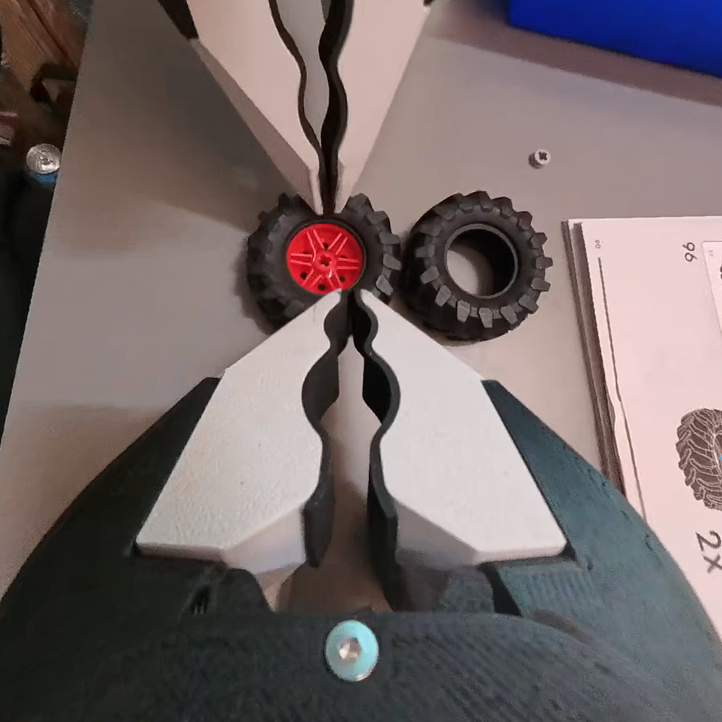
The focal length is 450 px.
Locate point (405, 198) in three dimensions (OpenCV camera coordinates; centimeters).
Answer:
(1.9, -6.9, 18.9)

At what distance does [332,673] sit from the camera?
0.165ft

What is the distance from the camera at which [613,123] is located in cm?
20.9

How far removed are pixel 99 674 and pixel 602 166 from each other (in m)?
0.242

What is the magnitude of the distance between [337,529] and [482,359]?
8.6cm

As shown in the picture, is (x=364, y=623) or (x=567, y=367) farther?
(x=567, y=367)

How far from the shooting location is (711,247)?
20.5cm

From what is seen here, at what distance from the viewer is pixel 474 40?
0.204m

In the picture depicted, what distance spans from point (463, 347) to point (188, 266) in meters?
0.114

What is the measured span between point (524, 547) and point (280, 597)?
4.84 inches

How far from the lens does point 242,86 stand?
11.1 cm

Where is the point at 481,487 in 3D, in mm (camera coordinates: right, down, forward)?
(19, 20, 74)

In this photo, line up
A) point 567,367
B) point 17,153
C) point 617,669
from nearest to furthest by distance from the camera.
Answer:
point 617,669, point 567,367, point 17,153

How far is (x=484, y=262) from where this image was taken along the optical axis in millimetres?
190

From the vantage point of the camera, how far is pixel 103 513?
0.069 meters

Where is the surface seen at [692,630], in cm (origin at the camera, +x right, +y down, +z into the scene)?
(4.0, 3.3, 5.8)

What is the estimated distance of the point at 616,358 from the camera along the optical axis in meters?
0.189

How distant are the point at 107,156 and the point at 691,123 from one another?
0.870ft

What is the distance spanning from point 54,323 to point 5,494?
0.197 ft

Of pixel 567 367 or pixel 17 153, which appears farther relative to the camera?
pixel 17 153

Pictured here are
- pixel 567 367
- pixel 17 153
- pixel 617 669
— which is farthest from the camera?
pixel 17 153

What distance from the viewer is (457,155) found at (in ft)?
0.640
